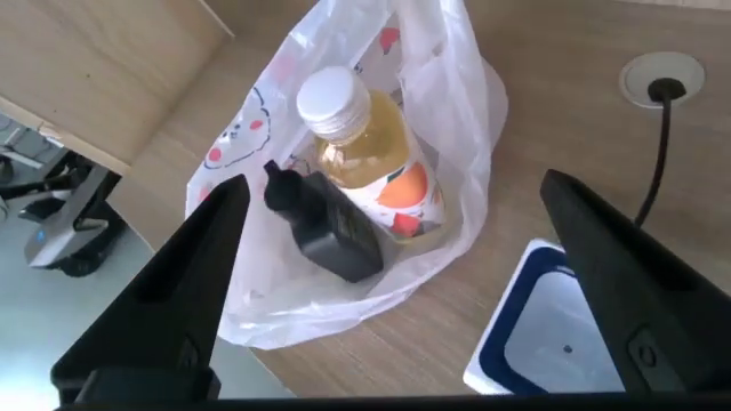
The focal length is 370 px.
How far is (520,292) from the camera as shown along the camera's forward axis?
10.01 inches

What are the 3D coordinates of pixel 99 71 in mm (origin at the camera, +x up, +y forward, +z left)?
(187, 518, 368)

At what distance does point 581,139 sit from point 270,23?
1.665 feet

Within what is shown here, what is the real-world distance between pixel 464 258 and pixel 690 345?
0.26 meters

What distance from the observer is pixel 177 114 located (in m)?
0.59

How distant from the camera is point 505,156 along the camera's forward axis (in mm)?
353

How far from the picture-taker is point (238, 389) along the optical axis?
42.64 inches

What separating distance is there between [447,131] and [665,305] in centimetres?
26.0

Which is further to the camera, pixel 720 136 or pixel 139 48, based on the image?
pixel 139 48

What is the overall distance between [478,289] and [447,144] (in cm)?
12.3

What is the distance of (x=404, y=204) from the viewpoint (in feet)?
0.94

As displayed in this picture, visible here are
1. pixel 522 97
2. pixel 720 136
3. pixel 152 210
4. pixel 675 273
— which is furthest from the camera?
pixel 152 210

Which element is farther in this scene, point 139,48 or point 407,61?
point 139,48

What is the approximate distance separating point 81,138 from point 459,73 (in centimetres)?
54.3

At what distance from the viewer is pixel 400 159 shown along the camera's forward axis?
10.04 inches

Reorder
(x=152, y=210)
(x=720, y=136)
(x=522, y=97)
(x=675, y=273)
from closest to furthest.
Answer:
(x=675, y=273) → (x=720, y=136) → (x=522, y=97) → (x=152, y=210)

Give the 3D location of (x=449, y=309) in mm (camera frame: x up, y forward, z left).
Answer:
(-87, 309, -71)

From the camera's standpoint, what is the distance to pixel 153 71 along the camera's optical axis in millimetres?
564

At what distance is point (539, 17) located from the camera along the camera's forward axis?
40.5cm

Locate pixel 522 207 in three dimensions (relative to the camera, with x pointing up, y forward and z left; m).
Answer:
(-0.002, 0.325, -0.138)

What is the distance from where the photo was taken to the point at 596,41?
370 millimetres

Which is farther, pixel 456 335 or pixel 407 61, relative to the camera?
pixel 407 61

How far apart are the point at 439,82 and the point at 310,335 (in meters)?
0.25
